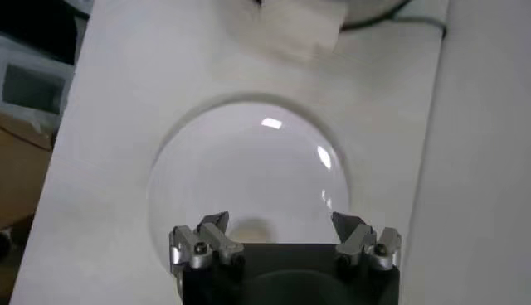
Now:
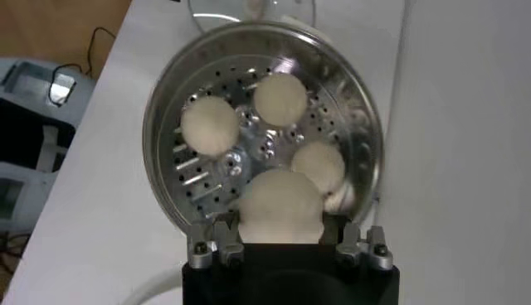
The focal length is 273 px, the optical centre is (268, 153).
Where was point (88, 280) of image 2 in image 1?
[137, 98]
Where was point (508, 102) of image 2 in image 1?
out of view
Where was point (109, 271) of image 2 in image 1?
[158, 90]
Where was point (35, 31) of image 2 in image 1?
out of view
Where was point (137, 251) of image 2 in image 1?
[183, 70]
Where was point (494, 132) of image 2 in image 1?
out of view
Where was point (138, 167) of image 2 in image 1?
out of view
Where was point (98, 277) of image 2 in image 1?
[147, 95]
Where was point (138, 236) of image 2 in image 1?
[183, 55]
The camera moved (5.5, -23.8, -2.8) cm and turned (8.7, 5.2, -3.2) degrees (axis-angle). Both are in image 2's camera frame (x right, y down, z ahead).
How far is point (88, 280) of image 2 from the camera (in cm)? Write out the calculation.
In image 1: (137, 98)
Lens distortion: small
Corrected for the turn = (137, 98) rotated by (-8.7, -5.2, 3.2) degrees = (111, 130)
Parallax in y = 130 - 280 = -150 px
Pixels from centre = 130 - 153 = -23 px
Depth = (focal length * move down - pixels from centre * move ahead) / parallax = (273 * (-23.8) - (-23) * (-2.8)) / (-150) = (-6497.4 - 64.4) / (-150) = -6561.8 / (-150) = 43.7 cm
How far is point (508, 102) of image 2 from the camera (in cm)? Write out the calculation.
In image 1: out of view, so can't triangulate
Depth ≈ 36.8 cm
